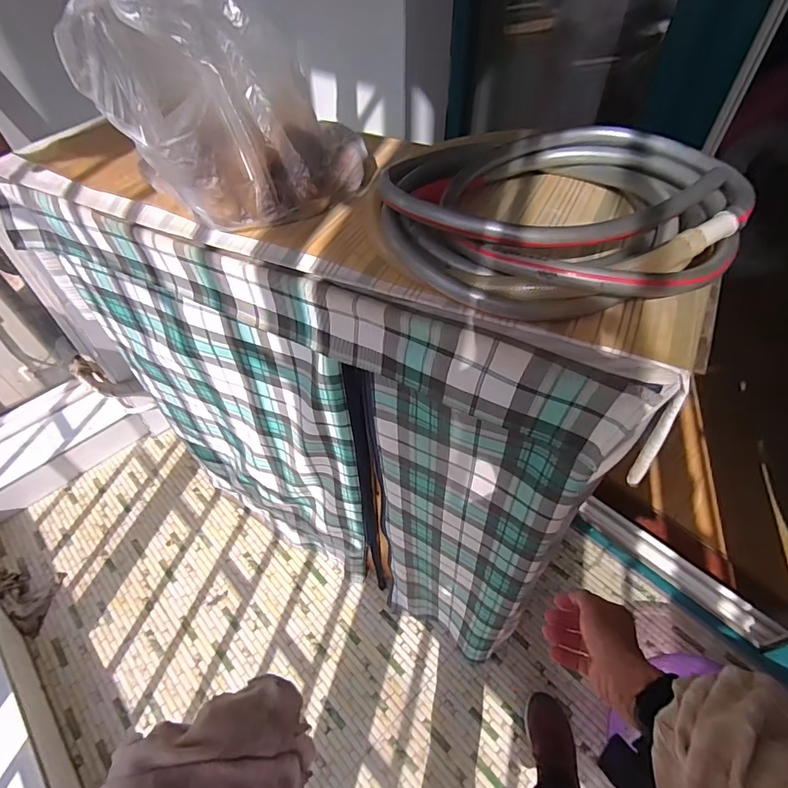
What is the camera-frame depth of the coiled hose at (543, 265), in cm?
47.0
